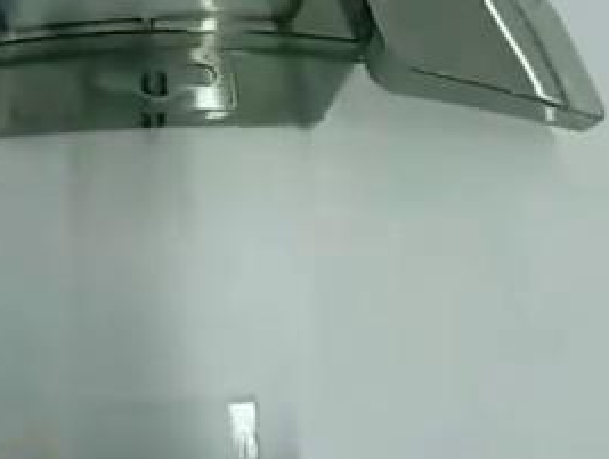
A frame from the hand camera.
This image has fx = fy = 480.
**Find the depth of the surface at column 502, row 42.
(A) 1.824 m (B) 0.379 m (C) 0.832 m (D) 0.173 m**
(D) 0.173 m

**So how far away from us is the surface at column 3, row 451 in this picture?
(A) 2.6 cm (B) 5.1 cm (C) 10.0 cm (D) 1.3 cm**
(C) 10.0 cm

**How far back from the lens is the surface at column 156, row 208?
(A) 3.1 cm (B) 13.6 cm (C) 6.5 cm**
(B) 13.6 cm

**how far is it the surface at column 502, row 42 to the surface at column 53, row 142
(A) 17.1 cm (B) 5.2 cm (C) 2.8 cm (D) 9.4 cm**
(A) 17.1 cm

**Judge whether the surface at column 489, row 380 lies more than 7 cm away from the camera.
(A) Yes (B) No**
(A) Yes

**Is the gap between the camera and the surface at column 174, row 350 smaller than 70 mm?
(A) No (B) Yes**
(A) No

